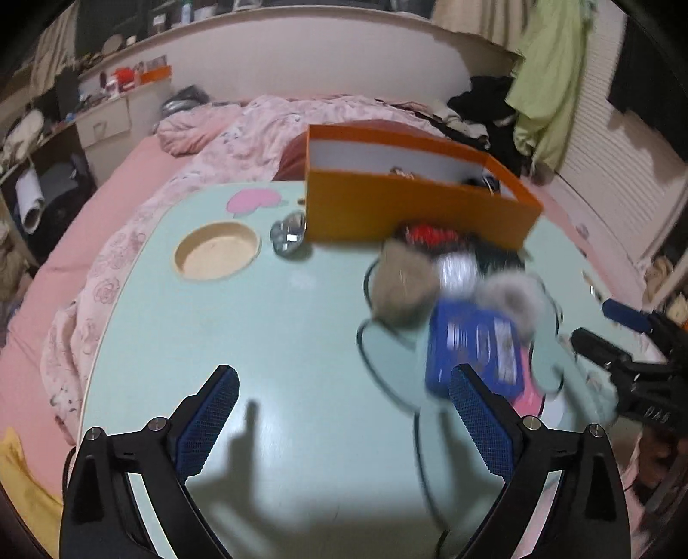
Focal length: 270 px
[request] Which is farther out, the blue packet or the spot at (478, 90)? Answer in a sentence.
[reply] The spot at (478, 90) is farther.
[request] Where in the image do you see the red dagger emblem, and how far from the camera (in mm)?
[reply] I can't spot any red dagger emblem.
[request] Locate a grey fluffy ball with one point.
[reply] (512, 301)
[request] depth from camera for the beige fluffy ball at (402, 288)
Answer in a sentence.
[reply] It's 154mm away.
